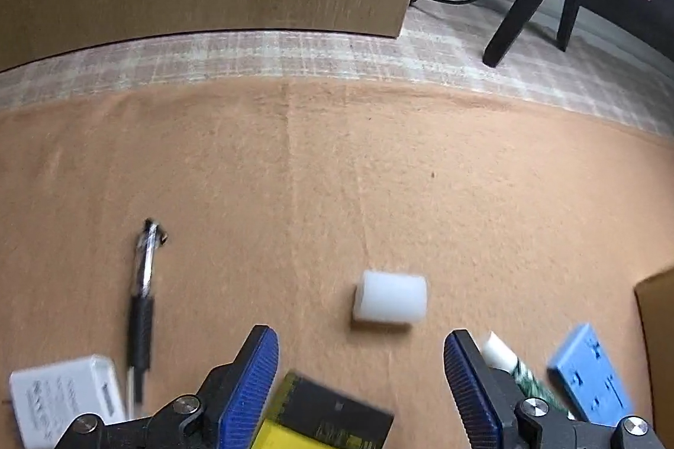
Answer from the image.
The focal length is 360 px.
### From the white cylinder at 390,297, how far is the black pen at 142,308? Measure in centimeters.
roughly 10.4 cm

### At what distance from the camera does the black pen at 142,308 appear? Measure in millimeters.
roughly 126 mm

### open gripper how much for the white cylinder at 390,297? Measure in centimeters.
roughly 3.1 cm

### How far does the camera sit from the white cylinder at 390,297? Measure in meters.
roughly 0.150 m

